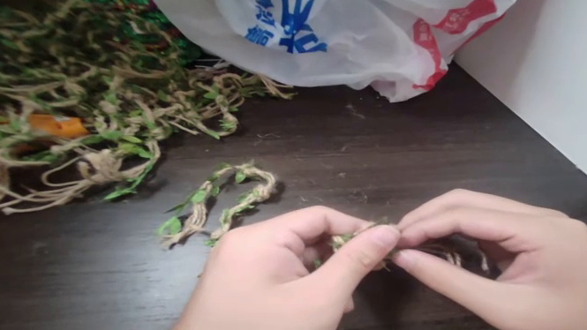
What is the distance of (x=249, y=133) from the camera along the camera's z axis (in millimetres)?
306

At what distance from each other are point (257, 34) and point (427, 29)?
0.544 feet

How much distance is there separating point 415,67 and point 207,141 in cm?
22.4

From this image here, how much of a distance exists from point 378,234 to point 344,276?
0.108 ft

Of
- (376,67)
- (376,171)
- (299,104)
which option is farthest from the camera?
(299,104)

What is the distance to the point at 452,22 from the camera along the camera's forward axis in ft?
0.829

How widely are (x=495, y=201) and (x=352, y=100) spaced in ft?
0.784

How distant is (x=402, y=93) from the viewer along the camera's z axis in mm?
316

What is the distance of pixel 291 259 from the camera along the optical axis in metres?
0.126

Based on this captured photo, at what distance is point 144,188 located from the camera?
0.262 metres

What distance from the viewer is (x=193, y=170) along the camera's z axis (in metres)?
0.272

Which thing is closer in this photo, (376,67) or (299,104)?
(376,67)

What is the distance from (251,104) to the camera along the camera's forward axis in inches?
13.62

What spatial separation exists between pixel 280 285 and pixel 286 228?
0.034 m

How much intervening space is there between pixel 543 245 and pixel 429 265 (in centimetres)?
5.4

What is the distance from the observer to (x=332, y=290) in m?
0.112

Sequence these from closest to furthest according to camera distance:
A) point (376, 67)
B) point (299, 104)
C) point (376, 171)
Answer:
point (376, 171) < point (376, 67) < point (299, 104)

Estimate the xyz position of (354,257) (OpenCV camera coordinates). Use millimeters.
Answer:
(29, 60, 127)

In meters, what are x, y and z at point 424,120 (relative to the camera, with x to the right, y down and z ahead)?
(0.145, -0.065, 0.301)

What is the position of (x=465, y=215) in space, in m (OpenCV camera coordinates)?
(0.087, 0.033, 0.125)

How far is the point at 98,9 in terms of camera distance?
35.3cm

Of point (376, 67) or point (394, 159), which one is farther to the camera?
point (376, 67)
